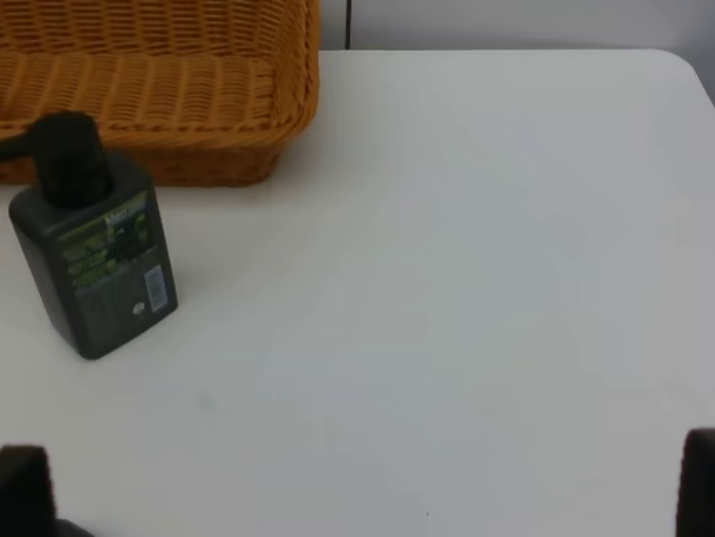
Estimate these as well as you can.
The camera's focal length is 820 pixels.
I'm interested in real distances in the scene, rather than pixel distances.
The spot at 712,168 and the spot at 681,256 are 95 millimetres apart.
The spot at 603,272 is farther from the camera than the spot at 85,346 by 68 millimetres.
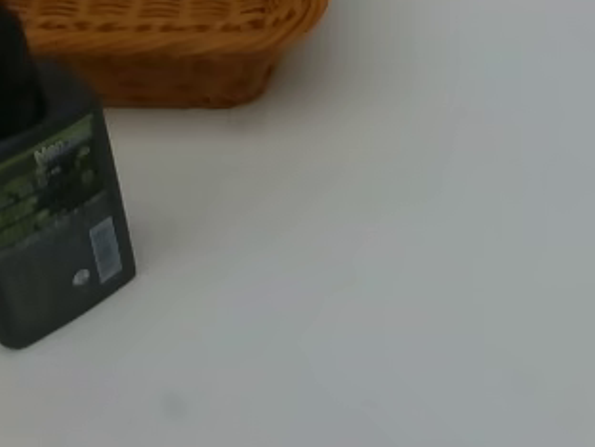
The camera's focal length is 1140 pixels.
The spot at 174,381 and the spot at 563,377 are 152 millimetres apart.
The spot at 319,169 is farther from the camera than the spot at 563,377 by 83 millimetres.
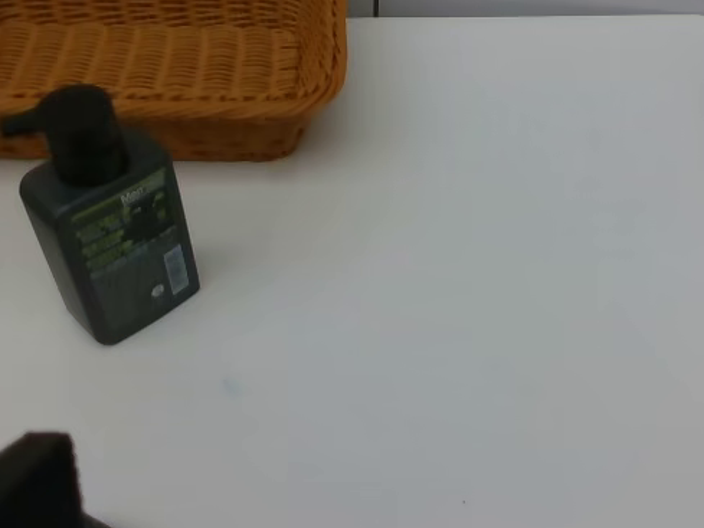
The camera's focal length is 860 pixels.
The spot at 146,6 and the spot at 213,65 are 74 millimetres apart.
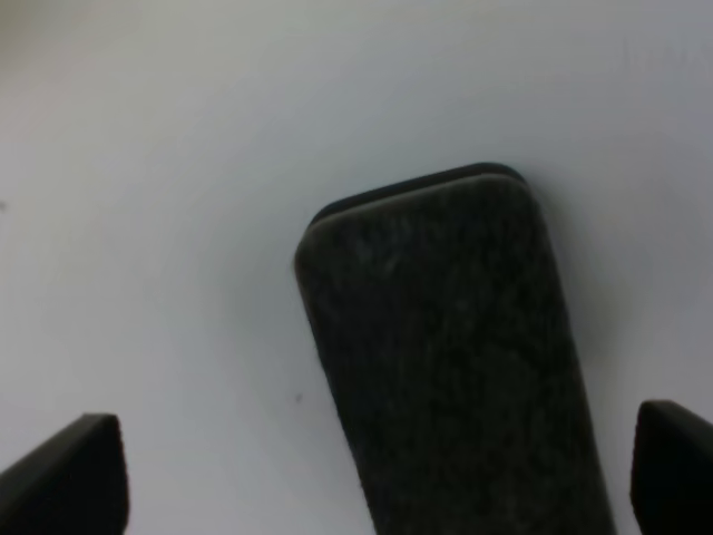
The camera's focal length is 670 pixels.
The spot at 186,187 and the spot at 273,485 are 79 millimetres apart.
